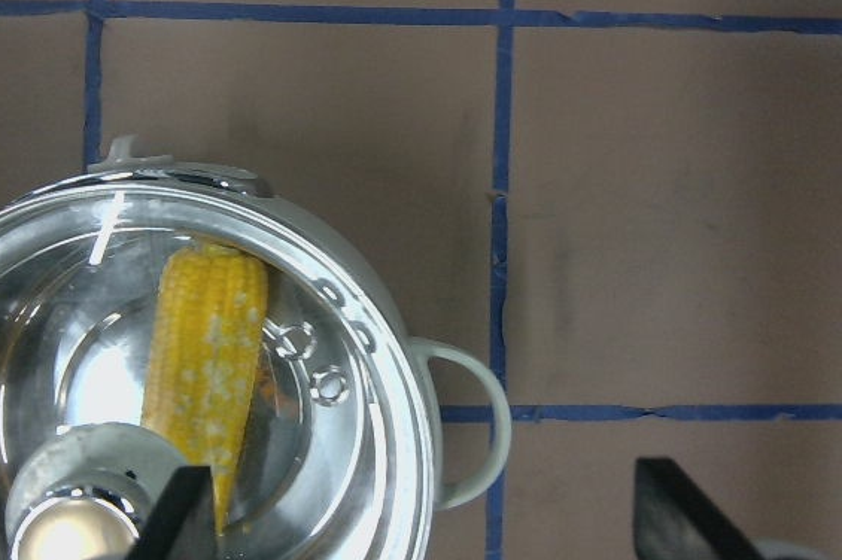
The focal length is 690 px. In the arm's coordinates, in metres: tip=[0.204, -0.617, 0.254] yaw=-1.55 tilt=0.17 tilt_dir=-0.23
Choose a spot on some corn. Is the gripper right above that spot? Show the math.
Corn: pixel (213, 292)
Going straight down, the gripper lands at: (386, 381)
Gap right in the image: about -0.076 m
Gap up in the image: about 0.038 m
Image right, in the arm's axes = (cos(yaw), sin(yaw)) = (cos(-1.55), sin(-1.55)) = (0.021, -1.000)
Image up, in the arm's axes = (-sin(yaw), cos(yaw)) = (1.000, 0.021)
Move = gap right * image right + gap up * image up = -0.076 * (0.021, -1.000) + 0.038 * (1.000, 0.021) = (0.036, 0.077) m
Target = tip + move = (0.204, -0.617) + (0.036, 0.077) = (0.240, -0.540) m
Length of the move = sqrt(0.036^2 + 0.077^2) = 0.085 m
Lined up (within 0.02 m)? 0.085 >= 0.02, so no
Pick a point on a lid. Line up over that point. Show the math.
Lid: pixel (18, 329)
Going straight down, the gripper lands at: (386, 381)
Gap right in the image: about -0.176 m
Gap up in the image: about 0.021 m
Image right, in the arm's axes = (cos(yaw), sin(yaw)) = (cos(-1.55), sin(-1.55)) = (0.021, -1.000)
Image up, in the arm's axes = (-sin(yaw), cos(yaw)) = (1.000, 0.021)
Move = gap right * image right + gap up * image up = -0.176 * (0.021, -1.000) + 0.021 * (1.000, 0.021) = (0.017, 0.176) m
Target = tip + move = (0.204, -0.617) + (0.017, 0.176) = (0.221, -0.441) m
Length of the move = sqrt(0.017^2 + 0.176^2) = 0.177 m
Lined up before moving (within 0.02 m)? 0.177 >= 0.02, so no
